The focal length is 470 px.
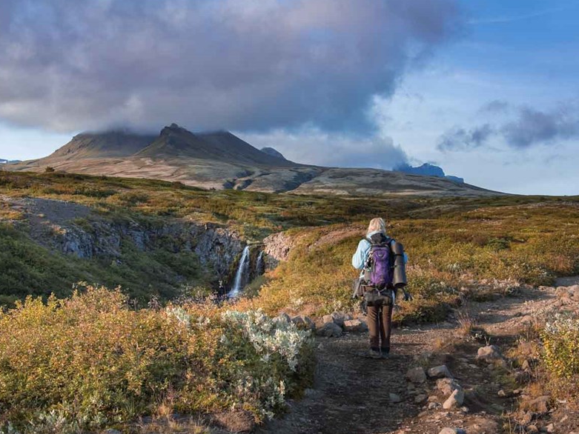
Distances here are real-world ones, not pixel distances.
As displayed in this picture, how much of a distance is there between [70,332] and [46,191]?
42592 mm

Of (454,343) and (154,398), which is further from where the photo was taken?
(454,343)

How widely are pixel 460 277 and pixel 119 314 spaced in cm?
1321

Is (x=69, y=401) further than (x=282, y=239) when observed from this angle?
No

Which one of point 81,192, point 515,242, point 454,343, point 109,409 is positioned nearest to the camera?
point 109,409

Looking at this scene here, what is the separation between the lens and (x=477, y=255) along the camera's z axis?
21208mm

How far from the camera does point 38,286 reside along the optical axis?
19641 millimetres

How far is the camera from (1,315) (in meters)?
9.57

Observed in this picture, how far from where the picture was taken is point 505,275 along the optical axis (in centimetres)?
1721

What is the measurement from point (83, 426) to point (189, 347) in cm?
181

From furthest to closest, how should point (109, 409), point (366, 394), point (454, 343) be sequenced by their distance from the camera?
point (454, 343) > point (366, 394) > point (109, 409)

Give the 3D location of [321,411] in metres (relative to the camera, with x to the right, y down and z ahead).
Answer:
(0.50, 3.06, 7.42)

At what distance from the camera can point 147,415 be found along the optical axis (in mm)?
6162

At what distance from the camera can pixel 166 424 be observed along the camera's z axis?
586 cm

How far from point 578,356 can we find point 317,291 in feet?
27.7

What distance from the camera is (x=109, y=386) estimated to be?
20.8 feet

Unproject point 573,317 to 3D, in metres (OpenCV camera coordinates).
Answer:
(6.10, 2.16, 10.26)

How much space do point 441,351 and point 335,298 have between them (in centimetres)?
478

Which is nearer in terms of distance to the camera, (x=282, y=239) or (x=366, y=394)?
(x=366, y=394)

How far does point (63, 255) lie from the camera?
25547mm

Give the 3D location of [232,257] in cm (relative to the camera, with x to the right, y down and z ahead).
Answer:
(-435, 307, 3530)

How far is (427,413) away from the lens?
7.12m

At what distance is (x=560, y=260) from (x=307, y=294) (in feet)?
37.5
